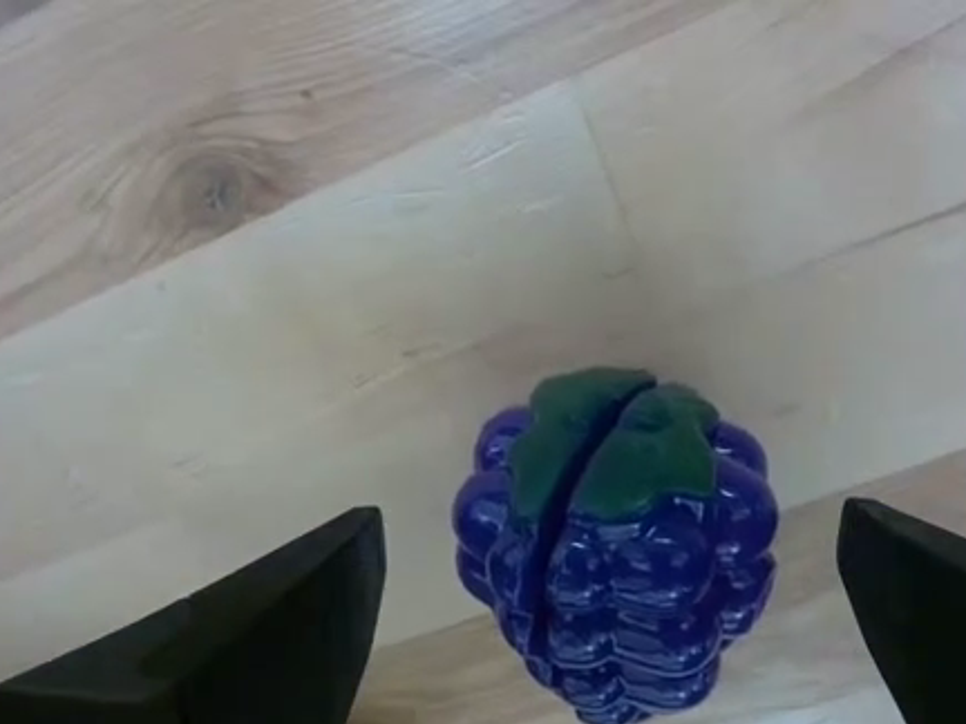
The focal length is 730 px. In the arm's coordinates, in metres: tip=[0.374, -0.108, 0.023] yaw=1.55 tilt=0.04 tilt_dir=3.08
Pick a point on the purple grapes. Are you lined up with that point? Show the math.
Purple grapes: pixel (616, 544)
Where the gripper would land: (608, 536)
Offset right in the picture ≈ 0.000 m
Offset up in the picture ≈ 0.006 m
Picture right, in the arm's axes = (cos(yaw), sin(yaw)) = (cos(1.55), sin(1.55)) = (0.021, 1.000)
Picture up, in the arm's axes = (-sin(yaw), cos(yaw)) = (-1.000, 0.021)
Move = offset right · picture right + offset up · picture up = 0.000 · (0.021, 1.000) + 0.006 · (-1.000, 0.021) = (-0.006, 0.000) m
Goal = tip + move = (0.374, -0.108) + (-0.006, 0.000) = (0.368, -0.108) m
Length of the move = √((-0.006)² + 0.000²) = 0.006 m
Lined up (within 0.02 m)? 0.006 < 0.02, so yes
